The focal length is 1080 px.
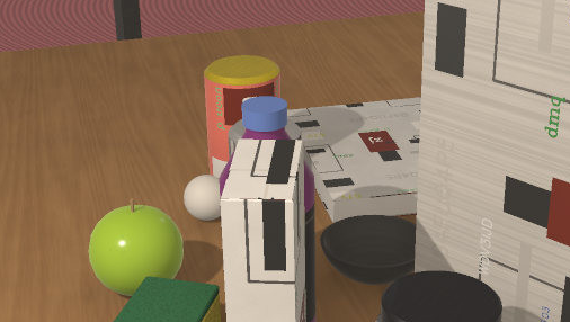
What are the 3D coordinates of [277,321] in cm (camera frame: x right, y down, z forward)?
(-0.4, 9.2, 61.7)

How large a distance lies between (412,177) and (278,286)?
0.374 meters

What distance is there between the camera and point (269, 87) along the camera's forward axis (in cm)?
92.0

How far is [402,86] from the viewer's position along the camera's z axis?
1.223 meters

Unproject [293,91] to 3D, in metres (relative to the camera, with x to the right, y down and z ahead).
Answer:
(0.009, -0.078, 1.215)

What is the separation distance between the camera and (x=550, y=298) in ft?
2.205

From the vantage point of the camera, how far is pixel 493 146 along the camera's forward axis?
66.8 centimetres

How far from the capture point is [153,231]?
798mm

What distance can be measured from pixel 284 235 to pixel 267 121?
0.126 m

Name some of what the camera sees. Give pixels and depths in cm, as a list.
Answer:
- box (266, 293): 61.0 cm
- ball (203, 197): 91.5 cm

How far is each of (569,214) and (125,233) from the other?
323 millimetres

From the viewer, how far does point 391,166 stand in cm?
98.0

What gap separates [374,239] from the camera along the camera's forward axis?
34.54 inches

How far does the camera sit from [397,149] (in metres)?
1.013
